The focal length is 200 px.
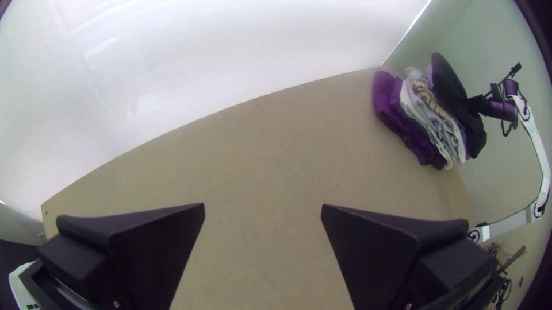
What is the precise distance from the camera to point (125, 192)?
292 millimetres

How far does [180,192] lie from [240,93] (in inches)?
13.52

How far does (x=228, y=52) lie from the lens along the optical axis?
0.393 m

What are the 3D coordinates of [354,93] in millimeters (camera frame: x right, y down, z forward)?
(254, -179, 483)

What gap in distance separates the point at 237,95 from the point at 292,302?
520 mm

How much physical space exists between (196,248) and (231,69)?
1.302 feet

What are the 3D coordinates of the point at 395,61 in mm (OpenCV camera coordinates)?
(760, -553, 837)

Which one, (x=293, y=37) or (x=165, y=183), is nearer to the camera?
(x=165, y=183)

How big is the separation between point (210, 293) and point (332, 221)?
0.274m

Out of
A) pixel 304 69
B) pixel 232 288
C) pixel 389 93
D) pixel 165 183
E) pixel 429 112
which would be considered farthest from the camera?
pixel 304 69

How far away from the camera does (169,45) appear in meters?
0.297

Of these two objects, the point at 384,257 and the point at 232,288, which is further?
the point at 232,288

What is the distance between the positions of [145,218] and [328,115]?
17.16 inches

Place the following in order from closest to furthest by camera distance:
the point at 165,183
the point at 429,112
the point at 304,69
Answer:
the point at 165,183 < the point at 429,112 < the point at 304,69

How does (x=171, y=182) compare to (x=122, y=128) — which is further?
(x=122, y=128)

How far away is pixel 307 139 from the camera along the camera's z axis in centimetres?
39.6

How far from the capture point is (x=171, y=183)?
316mm

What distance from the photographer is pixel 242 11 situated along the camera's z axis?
310 mm

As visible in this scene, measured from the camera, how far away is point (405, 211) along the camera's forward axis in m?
0.376

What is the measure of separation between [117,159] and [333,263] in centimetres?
45.4

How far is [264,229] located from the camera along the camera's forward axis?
1.036ft

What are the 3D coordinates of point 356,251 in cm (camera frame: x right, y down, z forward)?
(4.0, 4.0, 7.1)

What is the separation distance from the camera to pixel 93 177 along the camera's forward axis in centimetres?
28.6
